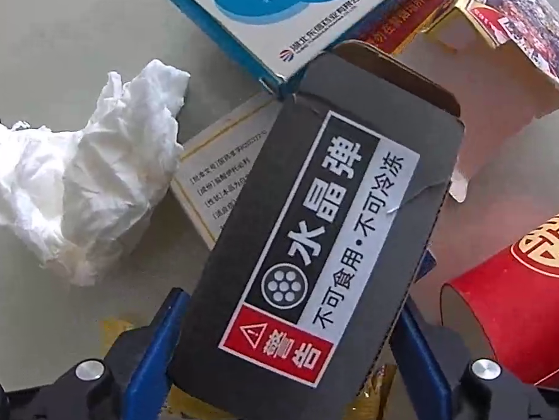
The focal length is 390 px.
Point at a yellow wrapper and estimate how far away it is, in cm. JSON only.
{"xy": [368, 415], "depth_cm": 11.2}
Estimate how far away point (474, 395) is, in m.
0.068
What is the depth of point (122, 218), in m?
0.106
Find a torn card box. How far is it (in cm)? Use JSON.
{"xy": [519, 36], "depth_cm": 10.6}
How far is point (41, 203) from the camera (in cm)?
10.7
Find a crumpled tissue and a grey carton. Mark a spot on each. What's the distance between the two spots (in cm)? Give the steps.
Crumpled tissue: pixel (70, 181), depth ≈ 10.3 cm
Grey carton: pixel (323, 225), depth ≈ 9.4 cm
Difference across the image ≈ 7.4 cm
Depth difference = 10.3 - 9.4 = 0.9 cm
Distance = √(difference across the image² + depth difference²) = √(7.4² + 0.9²) = 7.5 cm
